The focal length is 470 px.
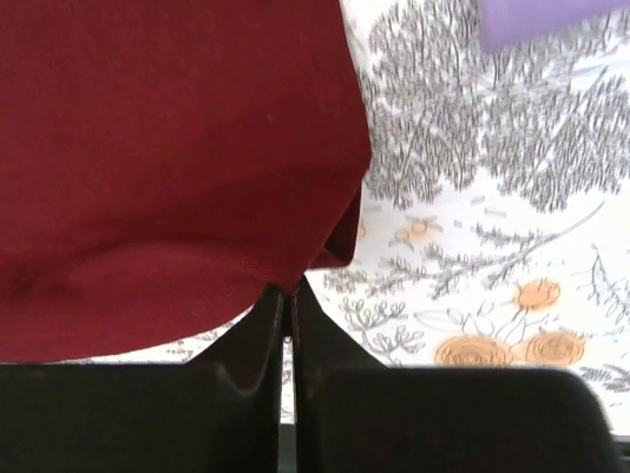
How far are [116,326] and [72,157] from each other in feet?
0.350

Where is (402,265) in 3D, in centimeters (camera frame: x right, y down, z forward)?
(4.3, 1.4, 23.0)

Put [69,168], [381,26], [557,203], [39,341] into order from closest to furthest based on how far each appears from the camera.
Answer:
[381,26] → [557,203] → [69,168] → [39,341]

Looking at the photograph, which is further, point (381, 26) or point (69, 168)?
point (69, 168)

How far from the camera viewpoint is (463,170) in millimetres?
194

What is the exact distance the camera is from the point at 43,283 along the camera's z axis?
0.266m

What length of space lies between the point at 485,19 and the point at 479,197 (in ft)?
0.272

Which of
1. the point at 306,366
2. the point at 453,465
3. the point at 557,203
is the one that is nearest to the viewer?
the point at 453,465

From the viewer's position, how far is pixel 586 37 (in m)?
0.158

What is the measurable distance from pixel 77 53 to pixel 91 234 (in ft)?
0.319

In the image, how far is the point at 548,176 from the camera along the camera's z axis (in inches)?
7.46

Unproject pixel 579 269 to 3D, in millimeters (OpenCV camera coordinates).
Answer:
(119, 15, 213)

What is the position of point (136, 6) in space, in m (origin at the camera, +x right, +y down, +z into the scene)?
(-0.070, -0.089, 0.173)

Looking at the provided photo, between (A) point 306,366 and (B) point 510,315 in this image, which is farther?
(B) point 510,315

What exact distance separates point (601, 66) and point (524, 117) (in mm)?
28

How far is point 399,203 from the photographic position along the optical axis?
209mm

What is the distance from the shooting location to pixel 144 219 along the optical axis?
233mm

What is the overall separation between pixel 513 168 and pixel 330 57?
0.086m

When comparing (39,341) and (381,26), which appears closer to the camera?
(381,26)

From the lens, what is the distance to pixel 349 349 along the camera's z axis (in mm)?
87

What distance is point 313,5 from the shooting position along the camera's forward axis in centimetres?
16.4

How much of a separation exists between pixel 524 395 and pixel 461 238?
0.618ft

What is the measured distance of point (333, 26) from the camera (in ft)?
0.549
